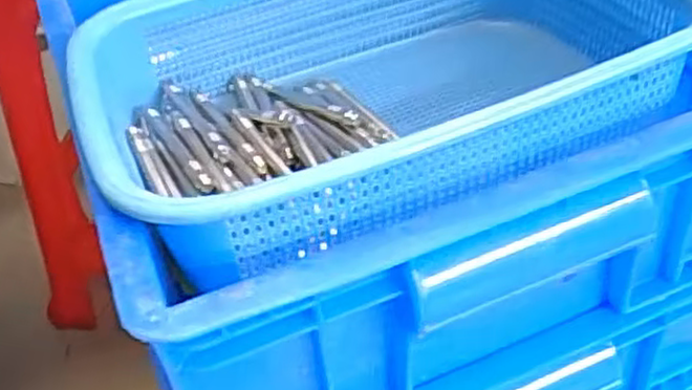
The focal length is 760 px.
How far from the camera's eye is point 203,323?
0.250 m

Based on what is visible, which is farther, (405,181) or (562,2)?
(562,2)

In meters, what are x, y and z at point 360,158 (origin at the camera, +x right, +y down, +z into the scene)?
(0.005, -0.013, 0.276)

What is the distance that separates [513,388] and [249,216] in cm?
16.5

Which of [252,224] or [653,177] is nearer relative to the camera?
[252,224]

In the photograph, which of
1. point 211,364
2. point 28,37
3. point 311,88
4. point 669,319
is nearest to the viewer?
point 211,364

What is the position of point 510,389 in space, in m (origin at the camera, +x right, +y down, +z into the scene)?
(0.078, 0.092, 0.366)

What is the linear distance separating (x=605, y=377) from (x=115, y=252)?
246 mm

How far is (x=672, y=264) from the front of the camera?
0.371 metres

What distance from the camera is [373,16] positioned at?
46.9 centimetres

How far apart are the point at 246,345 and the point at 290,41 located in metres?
0.234

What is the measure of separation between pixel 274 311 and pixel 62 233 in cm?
62.1

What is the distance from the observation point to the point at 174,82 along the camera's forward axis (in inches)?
16.83

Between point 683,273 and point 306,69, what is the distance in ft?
0.772

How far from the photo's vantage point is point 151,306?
254 millimetres

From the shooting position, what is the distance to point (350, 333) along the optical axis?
30.9 cm

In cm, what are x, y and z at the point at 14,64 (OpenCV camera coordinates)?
(-32.0, -12.6, 73.1)

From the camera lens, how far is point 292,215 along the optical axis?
0.951 ft

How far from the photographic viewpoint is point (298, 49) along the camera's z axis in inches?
17.96

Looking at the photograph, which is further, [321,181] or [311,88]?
[311,88]

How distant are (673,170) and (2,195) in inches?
43.39

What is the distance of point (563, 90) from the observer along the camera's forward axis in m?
0.300

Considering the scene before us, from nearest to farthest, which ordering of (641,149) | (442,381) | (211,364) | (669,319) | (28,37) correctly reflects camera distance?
(211,364) → (641,149) → (442,381) → (669,319) → (28,37)
